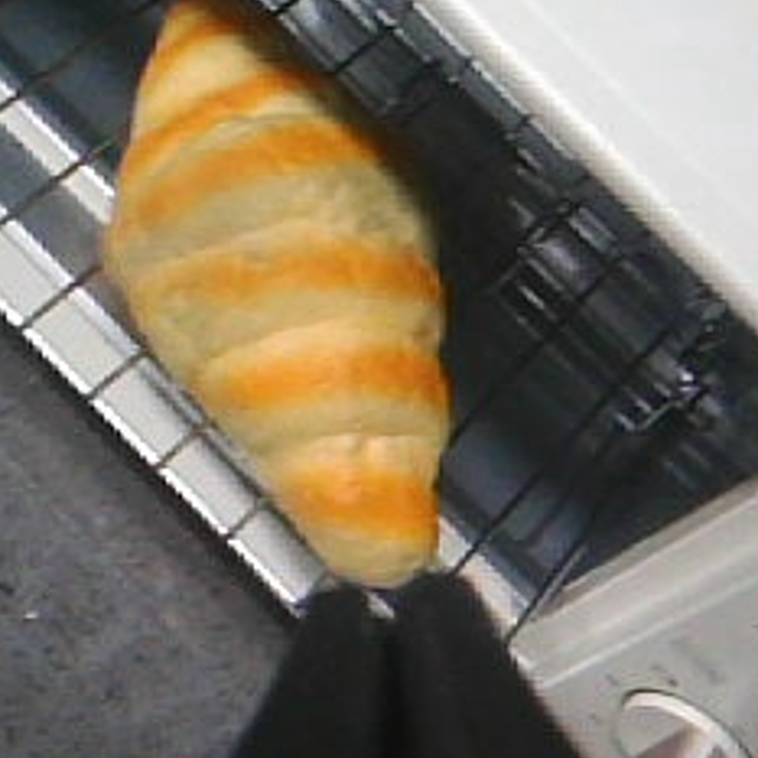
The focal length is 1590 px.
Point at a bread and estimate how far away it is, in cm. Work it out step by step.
Pixel: (268, 242)
Opposite edges: (180, 382), (412, 193)
Span in pixels = √((412 - 180)² + (382 - 193)²) = 299 px
Real span ≈ 7.0 cm
Distance from the camera = focal length · real span / span in pixels = 1590 · 7.0 / 299 = 37.2 cm
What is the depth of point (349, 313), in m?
0.356
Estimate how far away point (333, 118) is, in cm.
37.2
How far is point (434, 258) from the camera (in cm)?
37.9
